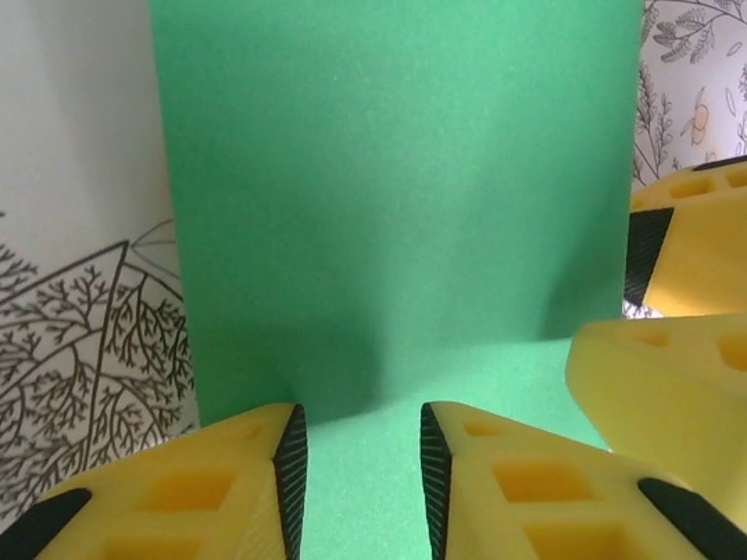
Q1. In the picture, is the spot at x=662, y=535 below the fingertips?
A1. Yes

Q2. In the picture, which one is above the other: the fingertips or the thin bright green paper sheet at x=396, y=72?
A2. The thin bright green paper sheet at x=396, y=72

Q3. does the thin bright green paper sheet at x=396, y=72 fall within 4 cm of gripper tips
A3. No

